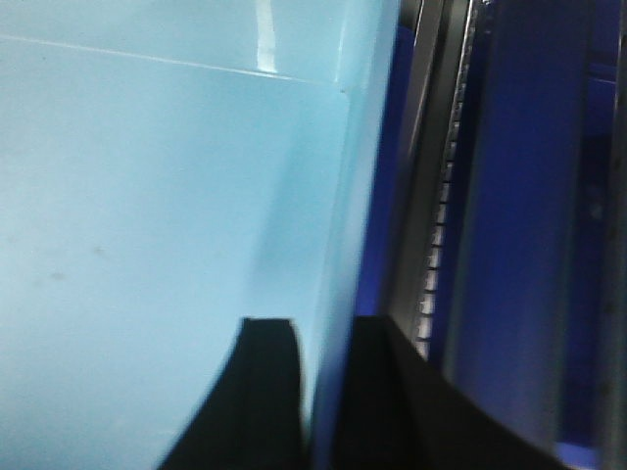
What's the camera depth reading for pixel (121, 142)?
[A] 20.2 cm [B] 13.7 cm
[A] 20.2 cm
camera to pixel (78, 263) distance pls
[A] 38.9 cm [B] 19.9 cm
[B] 19.9 cm
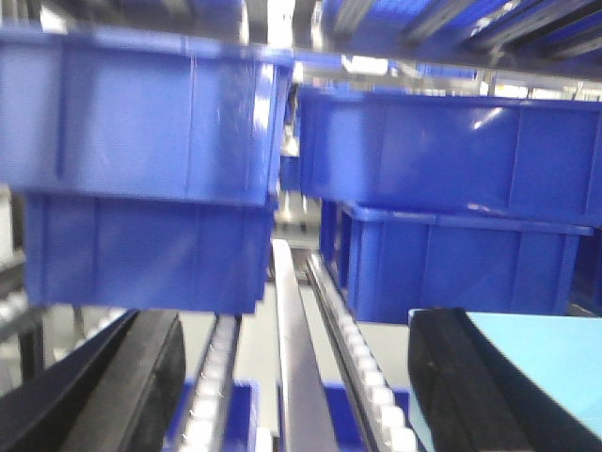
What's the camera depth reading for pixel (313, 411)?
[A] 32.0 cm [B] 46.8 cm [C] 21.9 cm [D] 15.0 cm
[B] 46.8 cm
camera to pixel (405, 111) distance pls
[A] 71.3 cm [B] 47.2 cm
[A] 71.3 cm
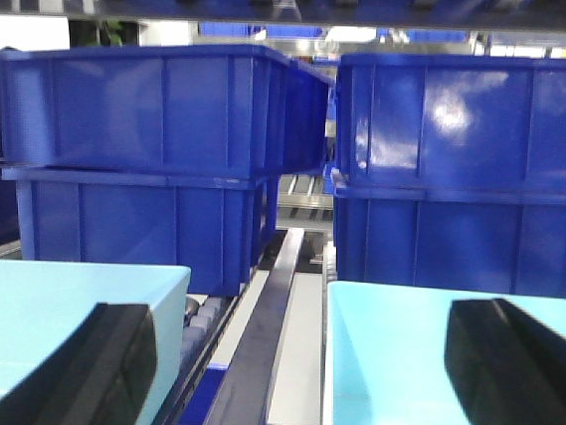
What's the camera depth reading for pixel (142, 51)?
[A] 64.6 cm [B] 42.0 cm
[A] 64.6 cm
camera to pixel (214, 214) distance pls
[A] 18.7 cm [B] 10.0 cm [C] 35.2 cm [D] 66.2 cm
[D] 66.2 cm
